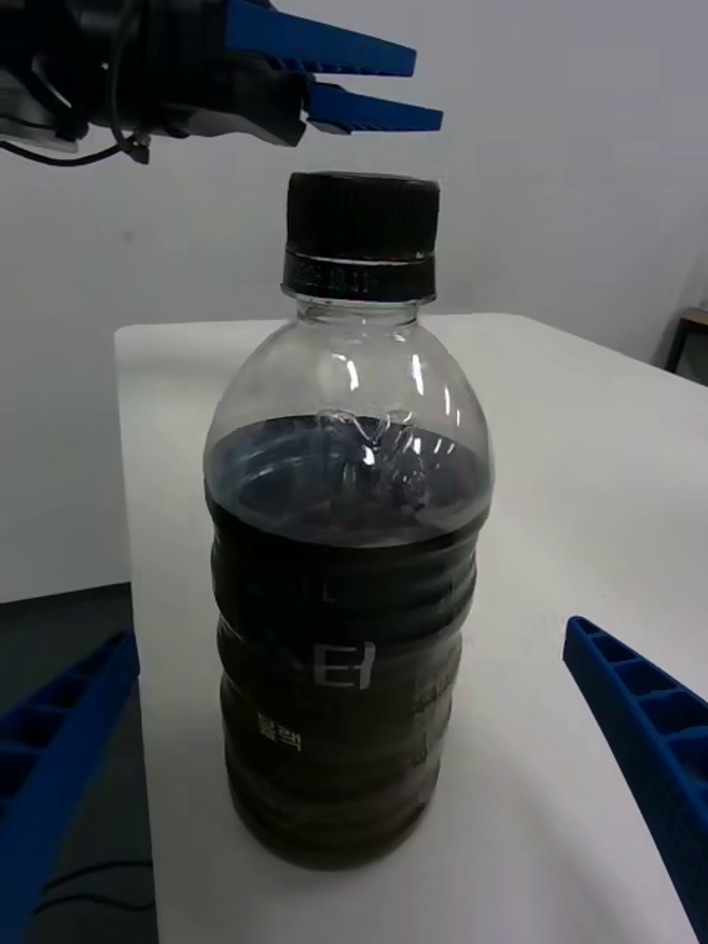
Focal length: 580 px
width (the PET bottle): 61 mm
